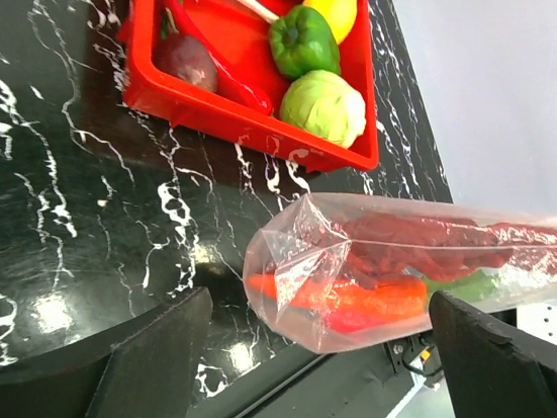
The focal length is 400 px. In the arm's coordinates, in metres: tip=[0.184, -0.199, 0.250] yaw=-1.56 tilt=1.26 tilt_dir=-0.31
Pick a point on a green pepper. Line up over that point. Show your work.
Green pepper: at (304, 46)
Going straight down, the gripper lands at: (110, 322)
Gap right in the image ~ 0.136 m
Gap up in the image ~ 0.311 m
Image right, in the arm's axes = (cos(yaw), sin(yaw)) = (cos(-1.56), sin(-1.56)) = (0.011, -1.000)
Image up, in the arm's axes = (-sin(yaw), cos(yaw)) = (1.000, 0.011)
Move = gap right * image right + gap up * image up = 0.136 * (0.011, -1.000) + 0.311 * (1.000, 0.011) = (0.312, -0.133) m
Target = tip + move = (0.184, -0.199) + (0.312, -0.133) = (0.496, -0.332) m
Length of the move = sqrt(0.312**2 + (-0.133)**2) = 0.339 m
Lined up to begin with (within 0.02 m)? 0.339 >= 0.02, so no
